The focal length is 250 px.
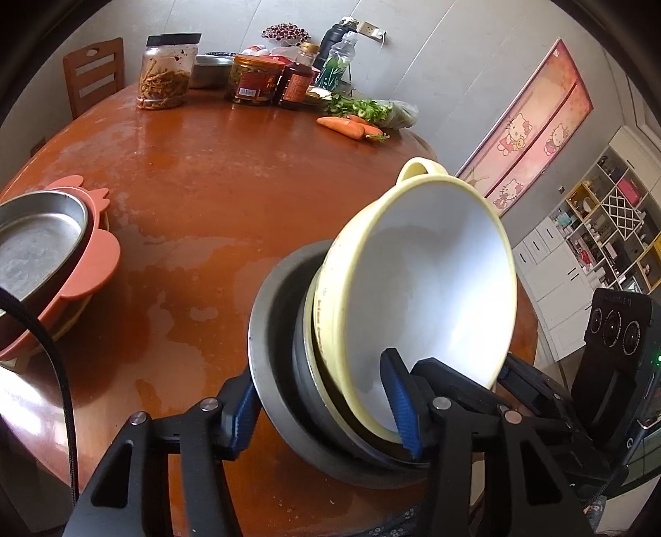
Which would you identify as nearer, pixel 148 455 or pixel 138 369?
pixel 148 455

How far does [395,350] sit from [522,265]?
3.284 m

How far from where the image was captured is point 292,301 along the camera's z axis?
0.116 metres

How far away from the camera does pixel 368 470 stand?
0.283 ft

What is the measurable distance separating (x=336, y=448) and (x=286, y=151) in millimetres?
327

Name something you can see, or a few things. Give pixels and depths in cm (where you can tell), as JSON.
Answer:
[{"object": "pink plate", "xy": [99, 264]}, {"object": "steel pan", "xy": [37, 256]}, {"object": "steel bowl", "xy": [306, 371], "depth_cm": 9.0}, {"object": "round brown table", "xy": [214, 198], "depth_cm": 19.9}, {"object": "wooden chair", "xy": [92, 74]}, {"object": "yellow bowl", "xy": [425, 289], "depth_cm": 13.6}]

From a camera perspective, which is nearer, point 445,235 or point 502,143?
point 445,235

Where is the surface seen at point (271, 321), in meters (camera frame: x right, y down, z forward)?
(-0.024, 0.014, 0.107)

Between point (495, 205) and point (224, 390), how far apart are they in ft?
8.143

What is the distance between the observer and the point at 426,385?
0.298 ft

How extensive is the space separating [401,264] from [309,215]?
13.3 cm

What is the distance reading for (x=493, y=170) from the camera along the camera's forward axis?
1509 millimetres

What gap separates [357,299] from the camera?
0.378 feet

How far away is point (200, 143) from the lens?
0.793 feet

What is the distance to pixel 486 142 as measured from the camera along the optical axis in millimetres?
1281

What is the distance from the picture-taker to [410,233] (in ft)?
0.396

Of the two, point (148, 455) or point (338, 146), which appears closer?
point (148, 455)

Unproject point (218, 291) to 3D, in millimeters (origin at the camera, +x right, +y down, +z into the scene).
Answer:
(-71, 1, 154)
